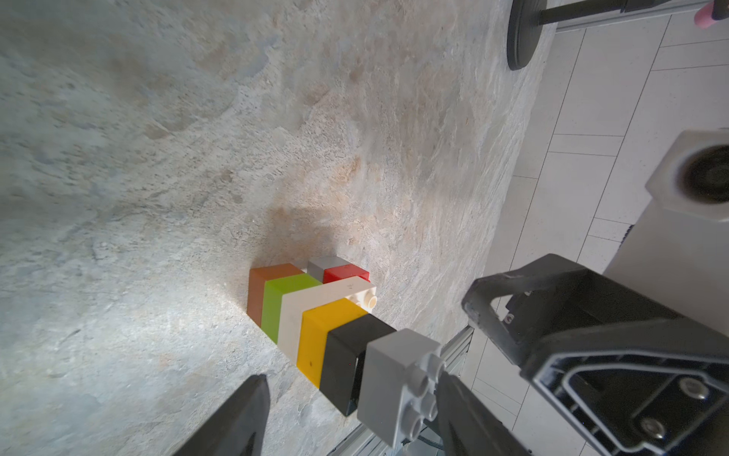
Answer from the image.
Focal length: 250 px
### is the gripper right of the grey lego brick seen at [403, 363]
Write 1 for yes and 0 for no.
0

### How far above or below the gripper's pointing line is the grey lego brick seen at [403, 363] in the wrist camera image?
Moving 0.004 metres up aligns it.

